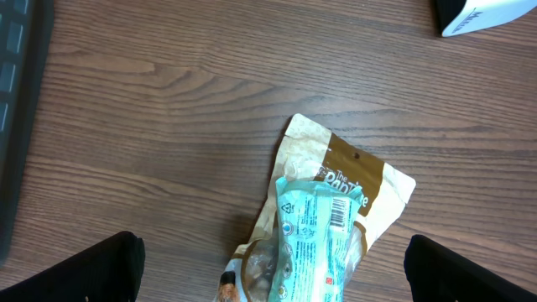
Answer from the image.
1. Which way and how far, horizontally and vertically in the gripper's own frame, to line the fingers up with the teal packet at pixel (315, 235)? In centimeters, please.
right 4.0 cm and down 9.9 cm
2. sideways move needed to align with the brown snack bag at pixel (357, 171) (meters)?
right 0.086 m
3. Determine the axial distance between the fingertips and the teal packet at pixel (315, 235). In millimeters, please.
roughly 111 mm
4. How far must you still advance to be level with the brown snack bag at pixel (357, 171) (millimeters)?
roughly 161 mm
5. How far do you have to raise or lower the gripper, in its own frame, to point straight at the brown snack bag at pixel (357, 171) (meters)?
down 0.063 m
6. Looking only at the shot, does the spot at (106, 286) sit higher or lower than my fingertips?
lower
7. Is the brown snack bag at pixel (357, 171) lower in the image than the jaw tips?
no
